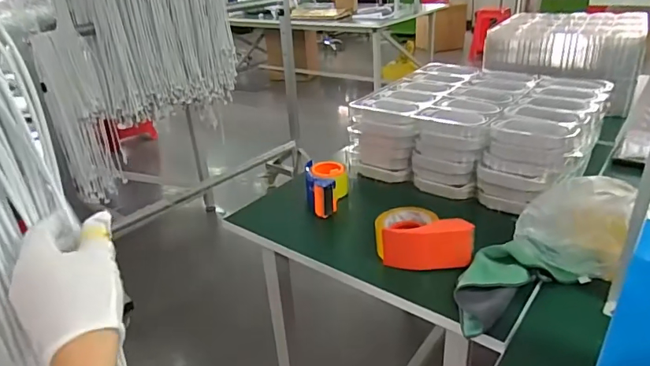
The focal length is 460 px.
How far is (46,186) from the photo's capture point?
0.390 metres

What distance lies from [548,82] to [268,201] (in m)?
0.725

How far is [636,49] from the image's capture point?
1264 mm

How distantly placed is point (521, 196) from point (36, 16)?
79.4 cm

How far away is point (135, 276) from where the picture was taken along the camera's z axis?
5.761 feet

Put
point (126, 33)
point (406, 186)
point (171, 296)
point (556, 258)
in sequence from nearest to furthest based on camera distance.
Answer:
point (556, 258), point (406, 186), point (126, 33), point (171, 296)

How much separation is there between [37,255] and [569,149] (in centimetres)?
81.1

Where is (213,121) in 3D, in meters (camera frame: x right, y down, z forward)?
(-0.618, -0.342, 2.568)

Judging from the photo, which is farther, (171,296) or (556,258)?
(171,296)

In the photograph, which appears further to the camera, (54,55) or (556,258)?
(54,55)

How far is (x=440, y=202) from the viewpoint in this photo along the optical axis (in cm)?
102.1

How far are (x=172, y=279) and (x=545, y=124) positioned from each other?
4.822ft

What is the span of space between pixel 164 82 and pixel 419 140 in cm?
110.3

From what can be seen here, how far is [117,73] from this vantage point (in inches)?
63.08

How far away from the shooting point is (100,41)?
1.547 metres

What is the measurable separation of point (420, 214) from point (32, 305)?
0.627 meters

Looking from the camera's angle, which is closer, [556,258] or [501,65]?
[556,258]

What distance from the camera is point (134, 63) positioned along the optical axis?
162.5 centimetres

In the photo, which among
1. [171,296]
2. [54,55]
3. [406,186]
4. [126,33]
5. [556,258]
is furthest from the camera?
[171,296]

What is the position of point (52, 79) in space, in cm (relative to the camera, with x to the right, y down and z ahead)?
(-84.7, -32.3, 143.6)

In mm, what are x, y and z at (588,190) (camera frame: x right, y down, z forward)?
(420, 13, 731)

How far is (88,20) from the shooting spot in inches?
60.76

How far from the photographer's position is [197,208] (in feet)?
8.129
